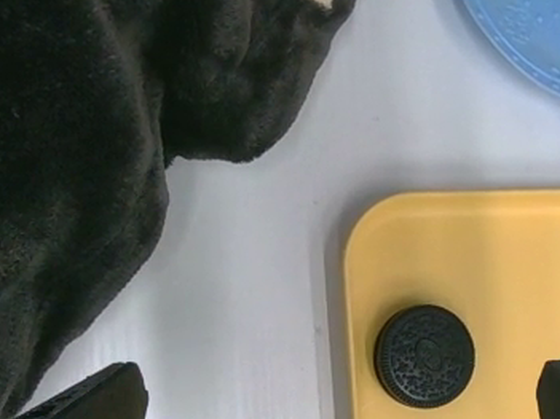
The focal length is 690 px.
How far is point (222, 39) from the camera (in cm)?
21.1
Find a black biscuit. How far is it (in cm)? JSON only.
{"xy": [423, 357], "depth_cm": 30.7}
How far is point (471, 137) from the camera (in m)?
0.336
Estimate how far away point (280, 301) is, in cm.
30.8
